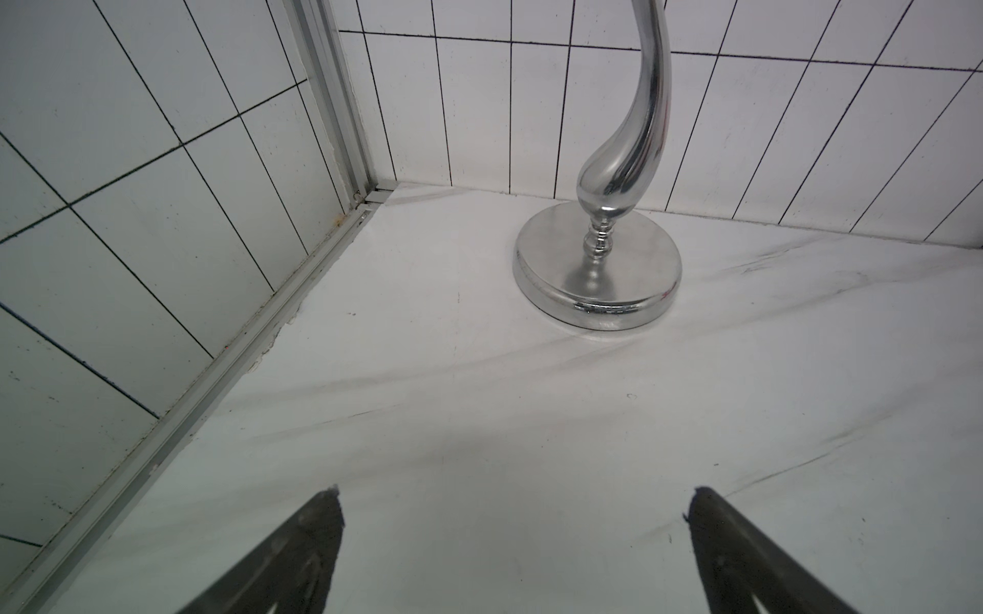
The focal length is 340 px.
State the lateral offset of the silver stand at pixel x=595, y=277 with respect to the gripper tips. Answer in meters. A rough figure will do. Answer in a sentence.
Measured left/right from the fingertips, the silver stand at pixel x=595, y=277 sits 0.07 m right.

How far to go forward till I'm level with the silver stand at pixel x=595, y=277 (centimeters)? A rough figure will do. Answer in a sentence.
The approach-axis offset between the TCP and the silver stand at pixel x=595, y=277 is 19 cm.

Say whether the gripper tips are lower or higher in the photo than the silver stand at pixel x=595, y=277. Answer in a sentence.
The gripper tips are lower in the photo.

